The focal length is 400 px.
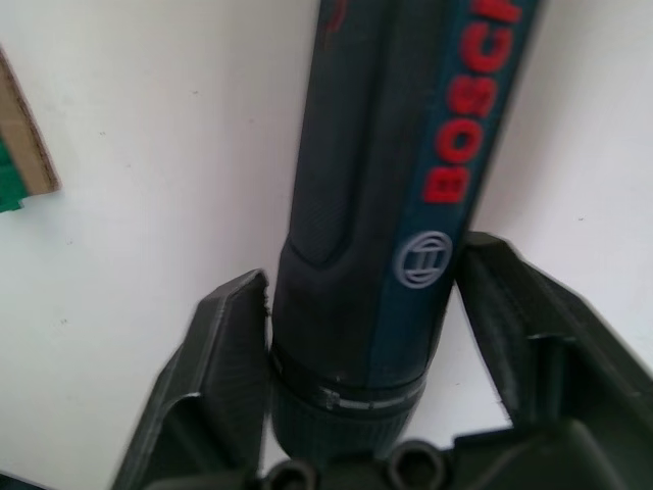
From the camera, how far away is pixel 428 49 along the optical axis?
0.06m

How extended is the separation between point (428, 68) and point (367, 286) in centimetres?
4.0

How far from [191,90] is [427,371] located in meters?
0.09

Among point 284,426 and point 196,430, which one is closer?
point 196,430

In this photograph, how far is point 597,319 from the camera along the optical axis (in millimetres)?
66

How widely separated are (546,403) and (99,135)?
0.425ft

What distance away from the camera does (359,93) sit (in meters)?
0.07

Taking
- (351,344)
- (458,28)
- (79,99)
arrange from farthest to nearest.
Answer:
(79,99) → (351,344) → (458,28)

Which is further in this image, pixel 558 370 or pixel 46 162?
pixel 46 162

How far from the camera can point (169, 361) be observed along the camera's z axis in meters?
0.07

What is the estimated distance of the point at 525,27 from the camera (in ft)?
0.21

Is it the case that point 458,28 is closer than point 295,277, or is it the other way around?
point 458,28

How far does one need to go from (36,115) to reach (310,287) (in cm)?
10.3

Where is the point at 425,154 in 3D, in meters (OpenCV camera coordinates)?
(0.017, -0.015, 0.067)

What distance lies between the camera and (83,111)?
0.376 ft

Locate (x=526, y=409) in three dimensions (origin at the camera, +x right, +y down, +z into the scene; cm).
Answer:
(3.4, 2.9, 6.8)

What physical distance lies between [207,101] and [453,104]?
2.55 inches

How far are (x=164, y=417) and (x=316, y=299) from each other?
0.116 feet

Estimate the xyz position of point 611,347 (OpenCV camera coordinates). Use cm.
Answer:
(4.5, 1.7, 6.2)

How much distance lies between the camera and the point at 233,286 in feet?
0.29

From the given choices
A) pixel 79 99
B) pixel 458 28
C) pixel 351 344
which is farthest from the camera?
pixel 79 99

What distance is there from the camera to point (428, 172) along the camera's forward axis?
69 mm

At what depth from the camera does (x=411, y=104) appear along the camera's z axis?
6.5 cm
